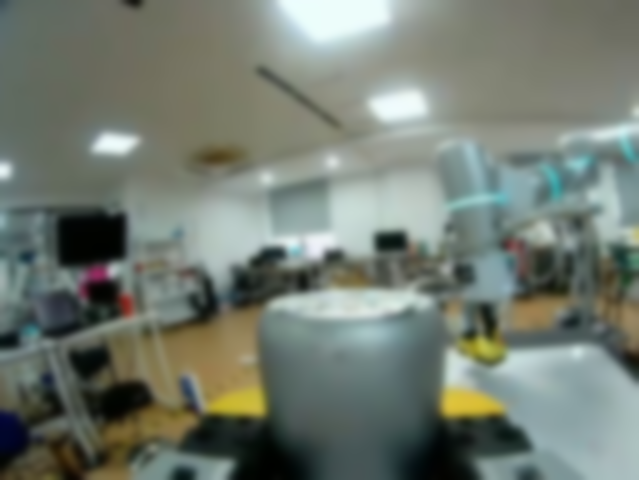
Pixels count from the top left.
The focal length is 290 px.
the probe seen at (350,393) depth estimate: 0.06m
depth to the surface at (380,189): 5.20m
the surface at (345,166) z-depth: 5.13m
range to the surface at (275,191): 6.10m
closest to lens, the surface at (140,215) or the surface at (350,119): the surface at (350,119)
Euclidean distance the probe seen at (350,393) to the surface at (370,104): 3.41m
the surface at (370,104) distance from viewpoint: 3.02m
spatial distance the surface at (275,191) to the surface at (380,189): 2.25m
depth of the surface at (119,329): 1.38m
